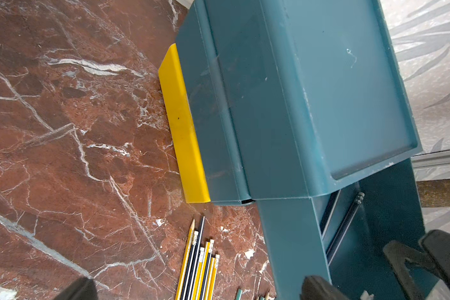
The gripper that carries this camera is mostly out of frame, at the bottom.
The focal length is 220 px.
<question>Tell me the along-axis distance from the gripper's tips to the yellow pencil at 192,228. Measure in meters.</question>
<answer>0.19 meters</answer>
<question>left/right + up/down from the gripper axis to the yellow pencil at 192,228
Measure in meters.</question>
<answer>left 0.01 meters, down 0.14 meters</answer>
